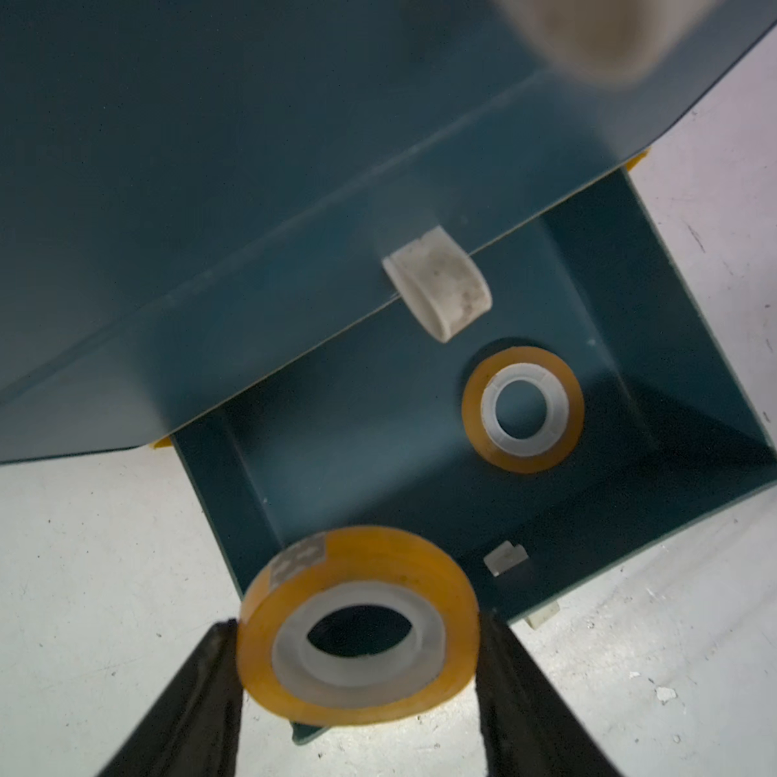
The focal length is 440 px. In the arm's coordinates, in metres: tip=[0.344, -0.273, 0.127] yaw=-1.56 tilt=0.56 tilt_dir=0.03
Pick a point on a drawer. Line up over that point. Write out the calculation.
Drawer: pixel (632, 518)
Spot straight below the gripper: (348, 527)
Gap right in the picture ~ 0.108 m
Gap up in the picture ~ 0.010 m
Picture right, in the arm's axes = (cos(yaw), sin(yaw)) = (cos(-1.56), sin(-1.56)) = (0.011, -1.000)
Picture up, in the arm's axes = (-sin(yaw), cos(yaw)) = (1.000, 0.011)
Move = gap right * picture right + gap up * picture up = 0.108 * (0.011, -1.000) + 0.010 * (1.000, 0.011) = (0.011, -0.108) m
Goal = tip + move = (0.344, -0.273) + (0.011, -0.108) = (0.355, -0.381) m
Distance to move = sqrt(0.011**2 + (-0.108)**2) = 0.109 m
Lined up before the move (within 0.02 m)? 0.109 >= 0.02, so no
